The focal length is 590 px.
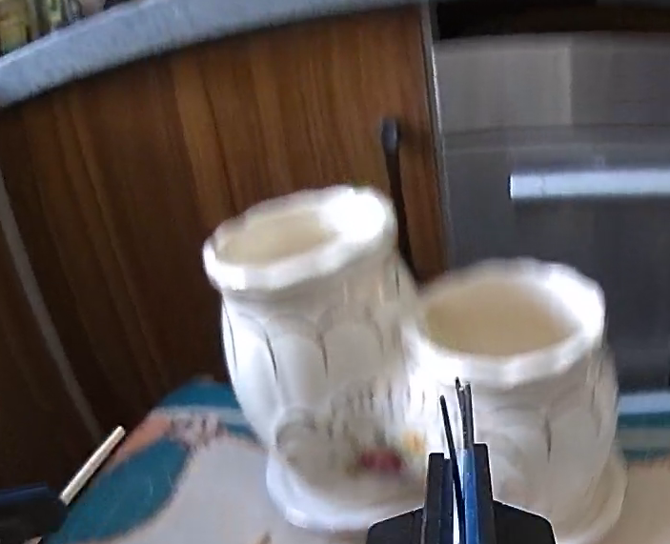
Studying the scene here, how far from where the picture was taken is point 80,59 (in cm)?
46.1

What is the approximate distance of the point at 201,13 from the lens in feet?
1.38

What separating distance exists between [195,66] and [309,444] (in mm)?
354

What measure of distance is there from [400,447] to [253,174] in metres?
0.33

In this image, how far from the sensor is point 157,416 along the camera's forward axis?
1.335 feet

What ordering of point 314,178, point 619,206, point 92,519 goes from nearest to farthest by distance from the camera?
point 92,519
point 619,206
point 314,178

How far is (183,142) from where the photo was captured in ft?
1.65

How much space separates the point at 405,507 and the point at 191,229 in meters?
0.36

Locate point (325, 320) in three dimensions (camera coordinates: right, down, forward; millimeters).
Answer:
(-4, 18, 222)

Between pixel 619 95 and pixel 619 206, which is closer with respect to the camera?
pixel 619 95

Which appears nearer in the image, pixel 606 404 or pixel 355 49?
pixel 606 404

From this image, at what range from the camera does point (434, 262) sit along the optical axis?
49.5cm

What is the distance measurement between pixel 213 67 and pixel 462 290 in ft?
1.07

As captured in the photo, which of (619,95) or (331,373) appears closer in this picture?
(331,373)

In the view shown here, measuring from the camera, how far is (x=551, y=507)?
0.701 feet

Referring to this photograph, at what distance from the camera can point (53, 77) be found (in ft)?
1.55

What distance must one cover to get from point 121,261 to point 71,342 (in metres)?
0.15

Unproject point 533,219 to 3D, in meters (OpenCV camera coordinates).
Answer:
(0.160, -0.044, 0.458)

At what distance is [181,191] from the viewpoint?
525mm

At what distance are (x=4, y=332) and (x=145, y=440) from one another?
12.20 inches

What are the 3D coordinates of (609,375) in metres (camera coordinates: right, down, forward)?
(0.109, 0.041, 0.213)

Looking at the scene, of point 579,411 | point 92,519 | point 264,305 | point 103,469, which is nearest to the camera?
point 579,411

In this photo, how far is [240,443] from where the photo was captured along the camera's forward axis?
36.0 cm
